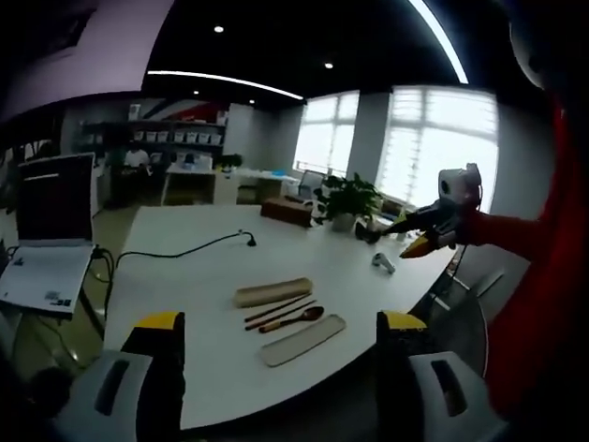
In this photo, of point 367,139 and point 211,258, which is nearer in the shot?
point 211,258

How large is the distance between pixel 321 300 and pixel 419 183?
8.623 feet

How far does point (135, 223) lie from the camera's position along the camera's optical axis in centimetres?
74.3

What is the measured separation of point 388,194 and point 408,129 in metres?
1.11

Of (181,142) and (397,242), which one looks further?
(181,142)

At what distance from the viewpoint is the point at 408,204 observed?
8.352ft

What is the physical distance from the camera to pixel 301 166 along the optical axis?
15.125ft

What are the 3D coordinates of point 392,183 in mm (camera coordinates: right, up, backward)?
(1527, 592, -2776)

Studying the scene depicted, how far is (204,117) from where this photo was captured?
161.88 inches

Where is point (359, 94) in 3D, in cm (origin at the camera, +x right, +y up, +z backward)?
(123.9, 242.6, -308.3)

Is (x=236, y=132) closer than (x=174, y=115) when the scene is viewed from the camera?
No

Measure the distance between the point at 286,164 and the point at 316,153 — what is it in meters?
1.09

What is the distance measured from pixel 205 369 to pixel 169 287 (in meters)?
0.27

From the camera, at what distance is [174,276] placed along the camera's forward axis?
19.84 inches

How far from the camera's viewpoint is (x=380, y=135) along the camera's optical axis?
2.80 m

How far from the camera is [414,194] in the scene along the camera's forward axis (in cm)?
247.7

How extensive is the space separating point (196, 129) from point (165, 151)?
2.989 ft

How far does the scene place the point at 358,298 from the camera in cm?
58.7

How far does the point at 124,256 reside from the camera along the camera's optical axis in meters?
0.50

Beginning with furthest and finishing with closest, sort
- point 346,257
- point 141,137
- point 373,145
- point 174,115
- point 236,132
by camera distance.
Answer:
point 236,132, point 174,115, point 141,137, point 373,145, point 346,257

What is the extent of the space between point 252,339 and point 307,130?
15.635 feet

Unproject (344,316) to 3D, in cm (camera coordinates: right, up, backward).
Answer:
(14.0, -26.5, -49.8)

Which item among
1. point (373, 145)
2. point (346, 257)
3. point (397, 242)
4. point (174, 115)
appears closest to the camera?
point (346, 257)
